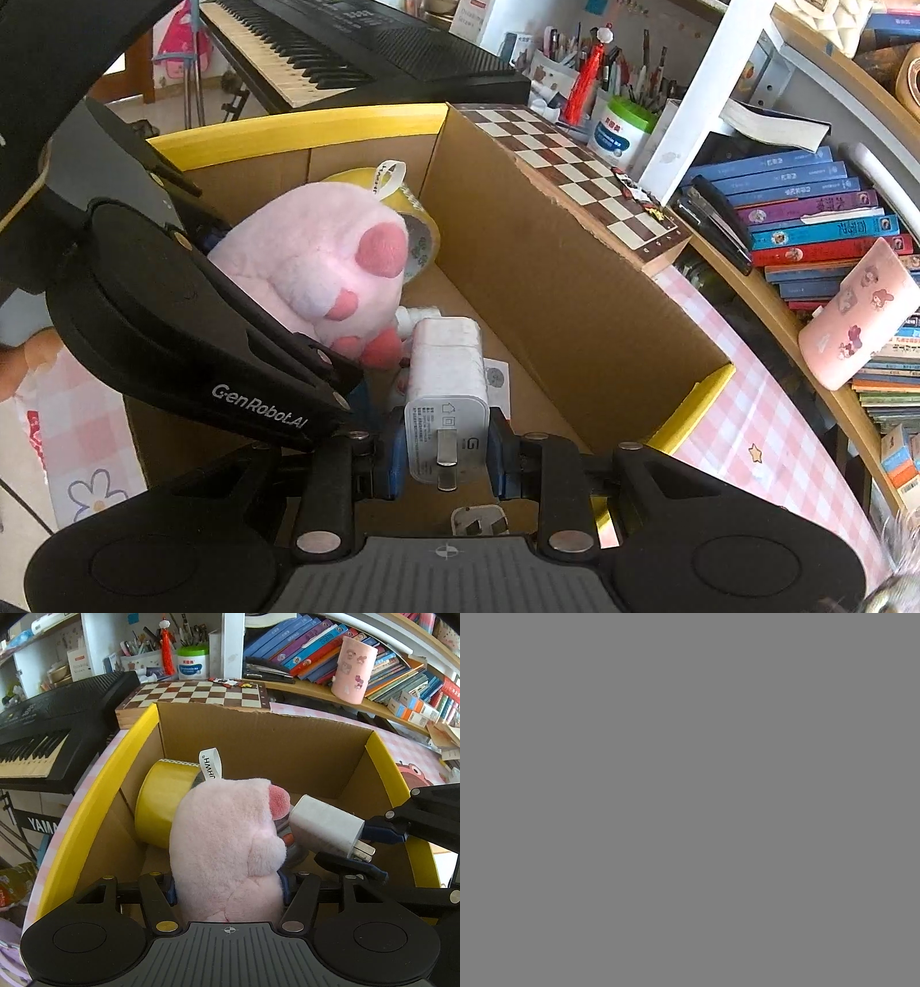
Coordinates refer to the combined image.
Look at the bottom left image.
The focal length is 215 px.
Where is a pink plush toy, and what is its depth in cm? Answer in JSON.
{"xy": [227, 843], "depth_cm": 9.7}
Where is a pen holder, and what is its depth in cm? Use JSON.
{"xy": [144, 662], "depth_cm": 47.5}
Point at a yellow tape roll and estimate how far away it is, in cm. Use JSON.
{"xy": [161, 803], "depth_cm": 16.3}
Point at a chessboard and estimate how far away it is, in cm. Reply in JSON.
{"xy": [198, 695], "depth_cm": 34.4}
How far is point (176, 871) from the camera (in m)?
0.101
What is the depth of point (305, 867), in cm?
20.5
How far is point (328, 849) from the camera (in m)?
0.130
